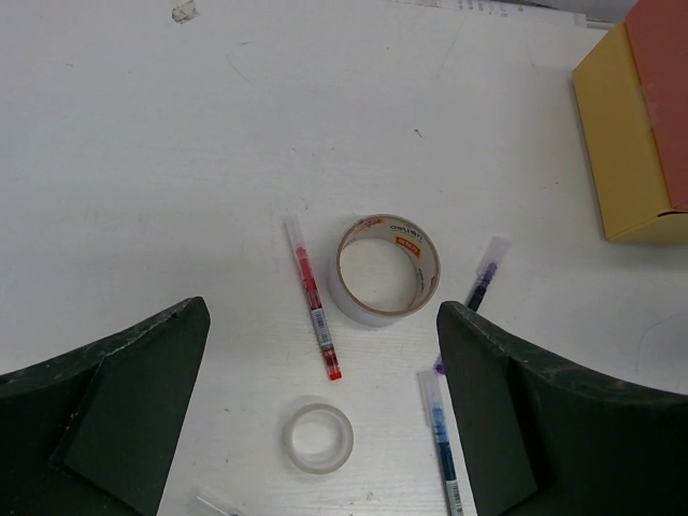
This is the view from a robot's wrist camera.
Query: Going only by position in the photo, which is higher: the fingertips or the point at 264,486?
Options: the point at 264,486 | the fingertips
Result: the fingertips
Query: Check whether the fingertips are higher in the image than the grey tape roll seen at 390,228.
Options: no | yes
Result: no
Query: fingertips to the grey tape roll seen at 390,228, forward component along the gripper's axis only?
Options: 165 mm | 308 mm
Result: 165 mm
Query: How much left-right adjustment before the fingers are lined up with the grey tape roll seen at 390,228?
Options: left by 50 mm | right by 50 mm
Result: right by 50 mm
